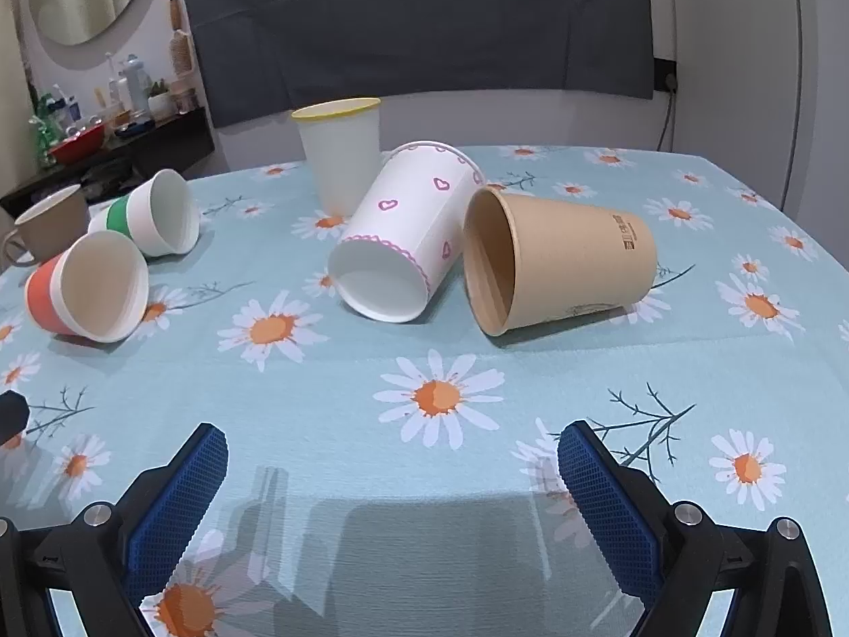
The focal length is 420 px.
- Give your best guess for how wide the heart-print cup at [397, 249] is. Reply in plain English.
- About 0.055 m across.
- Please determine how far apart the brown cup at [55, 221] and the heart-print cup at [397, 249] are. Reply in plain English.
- They're about 0.418 m apart.
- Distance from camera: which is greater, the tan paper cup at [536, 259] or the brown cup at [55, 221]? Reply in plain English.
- Probably the brown cup.
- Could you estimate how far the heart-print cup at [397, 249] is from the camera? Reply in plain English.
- Approximately 0.184 m.
